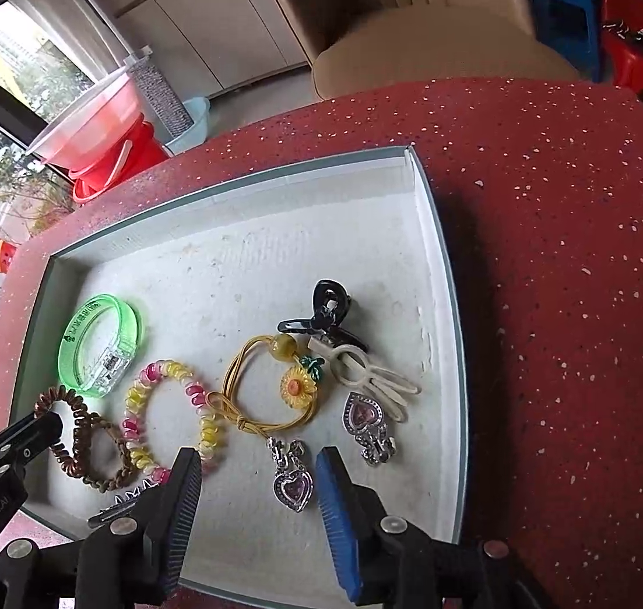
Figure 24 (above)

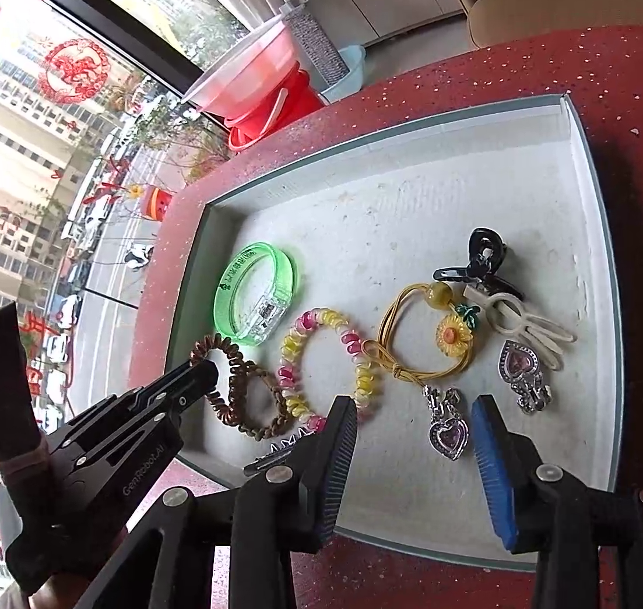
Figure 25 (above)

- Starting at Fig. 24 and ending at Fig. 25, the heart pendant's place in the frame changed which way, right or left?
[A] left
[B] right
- B
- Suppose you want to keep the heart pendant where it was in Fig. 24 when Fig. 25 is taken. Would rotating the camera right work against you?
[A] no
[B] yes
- A
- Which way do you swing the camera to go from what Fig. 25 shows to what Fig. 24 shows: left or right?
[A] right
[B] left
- A
